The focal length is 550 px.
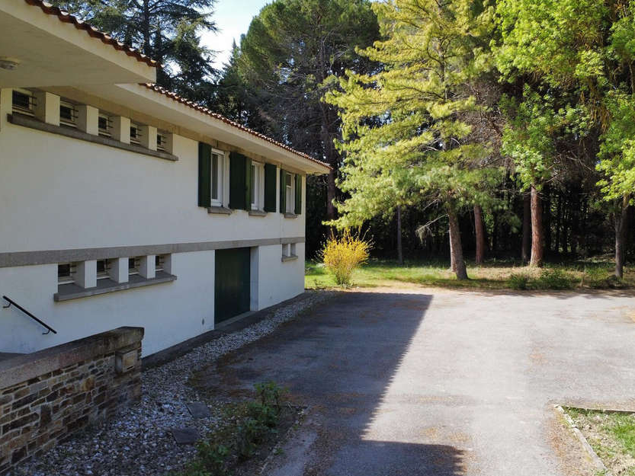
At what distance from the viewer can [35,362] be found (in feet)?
15.3

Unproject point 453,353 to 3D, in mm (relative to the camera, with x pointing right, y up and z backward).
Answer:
(2352, -1992, -9464)

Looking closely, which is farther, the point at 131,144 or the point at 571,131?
the point at 571,131

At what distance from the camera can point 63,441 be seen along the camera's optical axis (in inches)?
197

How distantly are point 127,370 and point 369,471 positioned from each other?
9.41 ft

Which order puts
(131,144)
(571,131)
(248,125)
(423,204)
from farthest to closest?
(248,125), (423,204), (571,131), (131,144)

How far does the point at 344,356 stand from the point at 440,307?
628 centimetres

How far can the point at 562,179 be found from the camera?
19013 millimetres

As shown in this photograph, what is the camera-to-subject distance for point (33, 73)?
5237 millimetres

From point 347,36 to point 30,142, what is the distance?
896 inches

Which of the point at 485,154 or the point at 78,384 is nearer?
the point at 78,384

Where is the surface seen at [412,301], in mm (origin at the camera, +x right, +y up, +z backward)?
(2733, -1824, -15790)

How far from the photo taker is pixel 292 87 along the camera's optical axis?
93.0 feet

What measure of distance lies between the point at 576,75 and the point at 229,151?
32.5 ft

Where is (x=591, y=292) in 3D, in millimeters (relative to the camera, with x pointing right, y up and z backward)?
(8958, -1769, -17737)

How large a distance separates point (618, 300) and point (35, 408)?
15.8 meters

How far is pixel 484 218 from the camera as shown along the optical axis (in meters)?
30.3

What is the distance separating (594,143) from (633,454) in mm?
14546

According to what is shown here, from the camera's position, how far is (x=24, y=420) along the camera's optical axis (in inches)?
179

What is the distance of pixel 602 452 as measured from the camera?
5.08m

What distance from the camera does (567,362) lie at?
8738mm

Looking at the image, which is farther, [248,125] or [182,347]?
[248,125]

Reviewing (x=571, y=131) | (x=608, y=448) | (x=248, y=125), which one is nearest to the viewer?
(x=608, y=448)
